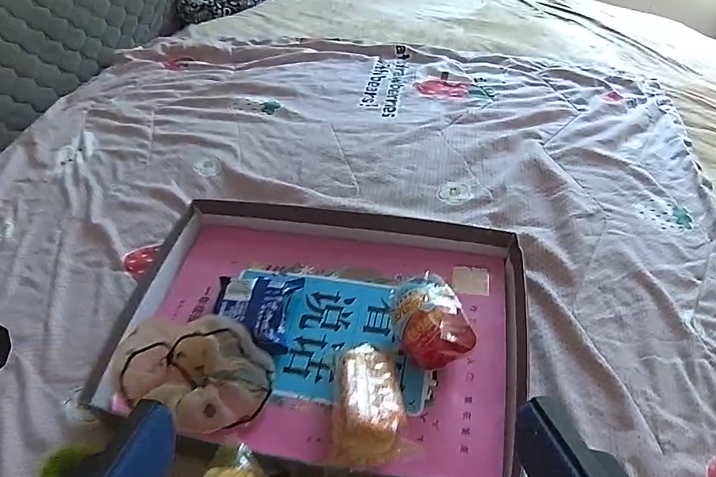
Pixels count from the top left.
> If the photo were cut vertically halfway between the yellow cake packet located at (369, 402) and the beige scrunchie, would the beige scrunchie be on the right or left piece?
left
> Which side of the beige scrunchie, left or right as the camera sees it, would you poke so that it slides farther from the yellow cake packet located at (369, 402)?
right
